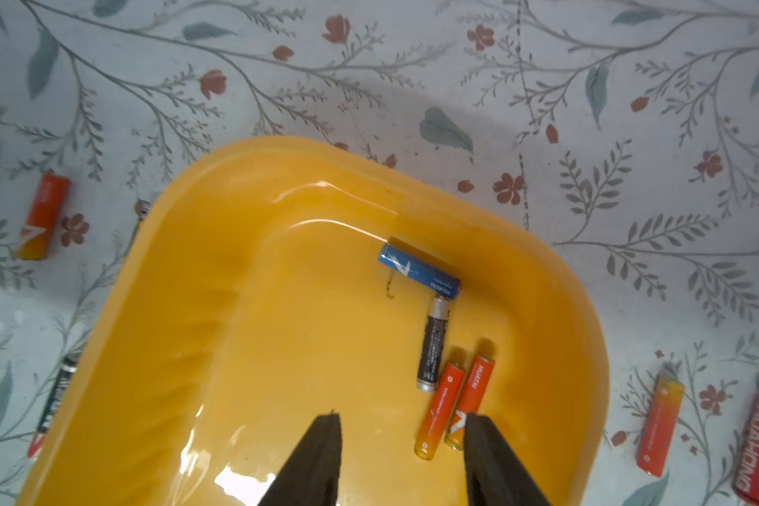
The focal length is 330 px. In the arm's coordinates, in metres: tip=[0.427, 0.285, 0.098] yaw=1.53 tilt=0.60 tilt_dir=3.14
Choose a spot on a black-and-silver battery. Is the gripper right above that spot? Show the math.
Black-and-silver battery: pixel (436, 324)
Where the gripper would land: (406, 373)
Offset right in the picture ≈ 0.015 m
Offset up in the picture ≈ 0.025 m
Picture right, in the arm's axes = (cos(yaw), sin(yaw)) = (cos(1.53), sin(1.53)) = (0.041, 0.999)
Picture up, in the arm's axes = (-sin(yaw), cos(yaw)) = (-0.999, 0.041)
Move = offset right × picture right + offset up × picture up = 0.015 × (0.041, 0.999) + 0.025 × (-0.999, 0.041) = (-0.024, 0.016) m
Target = tip + move = (0.427, 0.285) + (-0.024, 0.016) = (0.403, 0.301) m
Length of the move = √((-0.024)² + 0.016²) = 0.029 m
Lined up (within 0.02 m)? 0.029 ≥ 0.02, so no
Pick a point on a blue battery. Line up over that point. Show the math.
Blue battery: pixel (406, 264)
Where the gripper would land: (406, 373)
Offset right in the picture ≈ 0.000 m
Offset up in the picture ≈ 0.053 m
Picture right, in the arm's axes = (cos(yaw), sin(yaw)) = (cos(1.53), sin(1.53)) = (0.041, 0.999)
Picture up, in the arm's axes = (-sin(yaw), cos(yaw)) = (-0.999, 0.041)
Move = offset right × picture right + offset up × picture up = 0.000 × (0.041, 0.999) + 0.053 × (-0.999, 0.041) = (-0.053, 0.002) m
Target = tip + move = (0.427, 0.285) + (-0.053, 0.002) = (0.374, 0.287) m
Length of the move = √((-0.053)² + 0.002²) = 0.053 m
Already lined up (within 0.02 m)? 0.053 ≥ 0.02, so no
